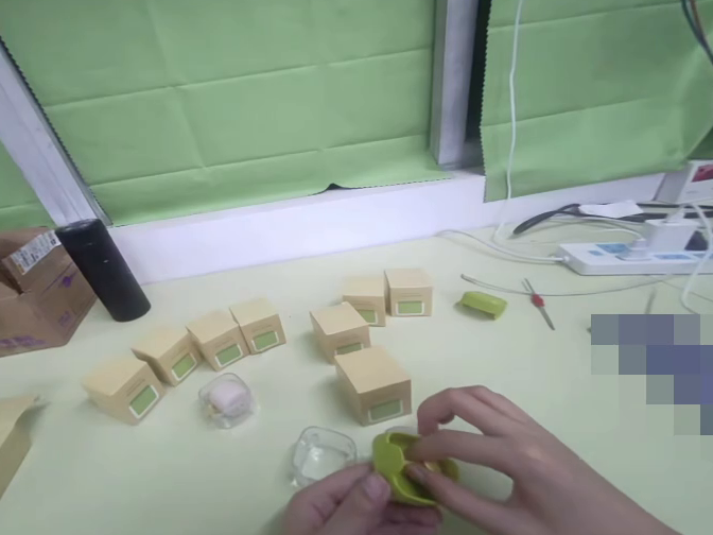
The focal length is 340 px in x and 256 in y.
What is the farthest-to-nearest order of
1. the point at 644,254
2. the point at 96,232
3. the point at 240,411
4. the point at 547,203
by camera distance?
1. the point at 547,203
2. the point at 644,254
3. the point at 96,232
4. the point at 240,411

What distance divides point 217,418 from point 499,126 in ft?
2.359

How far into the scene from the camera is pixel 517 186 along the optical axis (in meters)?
0.727

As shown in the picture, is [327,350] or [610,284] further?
[610,284]

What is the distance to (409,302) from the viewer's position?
19.81 inches

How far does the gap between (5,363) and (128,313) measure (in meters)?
0.189

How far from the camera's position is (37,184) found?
1.491ft

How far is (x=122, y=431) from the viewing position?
1.108 feet

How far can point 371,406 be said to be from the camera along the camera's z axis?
1.166ft

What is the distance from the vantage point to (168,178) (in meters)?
0.582

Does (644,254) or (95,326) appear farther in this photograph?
(644,254)

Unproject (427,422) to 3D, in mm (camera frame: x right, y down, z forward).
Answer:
(42, 138, 282)

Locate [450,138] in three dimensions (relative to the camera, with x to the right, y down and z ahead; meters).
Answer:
(0.178, -0.335, 0.695)

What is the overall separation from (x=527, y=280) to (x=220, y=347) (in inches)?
18.11

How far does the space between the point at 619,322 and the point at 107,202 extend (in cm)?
82.7

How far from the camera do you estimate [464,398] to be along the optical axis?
0.272 meters

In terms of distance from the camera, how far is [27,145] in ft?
1.345

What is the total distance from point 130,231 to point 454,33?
0.714 meters

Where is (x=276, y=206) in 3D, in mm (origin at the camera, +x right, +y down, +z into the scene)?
(-148, -151, 616)

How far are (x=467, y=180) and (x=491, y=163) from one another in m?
0.054

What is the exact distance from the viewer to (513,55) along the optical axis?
54.9 centimetres

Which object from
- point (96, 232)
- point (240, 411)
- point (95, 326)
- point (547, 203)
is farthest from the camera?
point (547, 203)

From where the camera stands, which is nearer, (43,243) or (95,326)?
(43,243)
